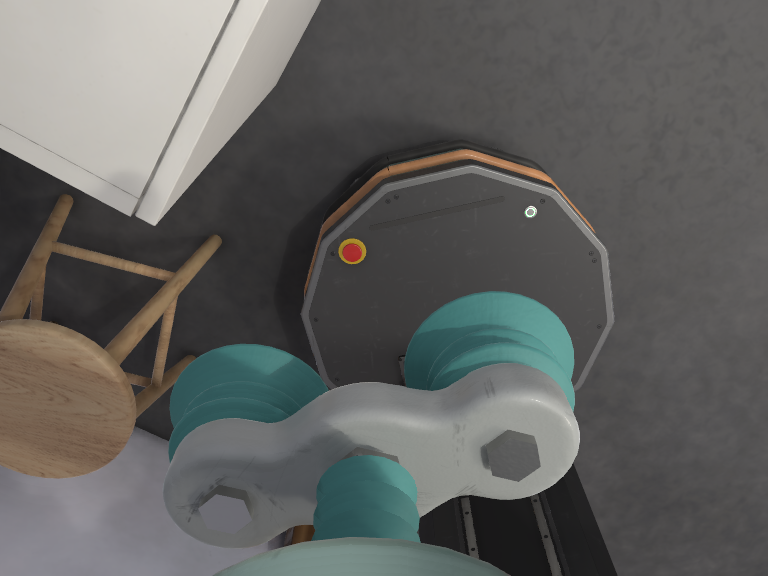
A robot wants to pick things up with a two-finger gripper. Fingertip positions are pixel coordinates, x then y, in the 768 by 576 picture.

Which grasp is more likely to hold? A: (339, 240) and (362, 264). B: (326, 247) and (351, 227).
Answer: A

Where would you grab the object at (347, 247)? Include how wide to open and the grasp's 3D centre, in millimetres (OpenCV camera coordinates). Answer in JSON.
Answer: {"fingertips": [[335, 249], [368, 252]], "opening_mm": 57, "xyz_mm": [-54, -64, 1141]}

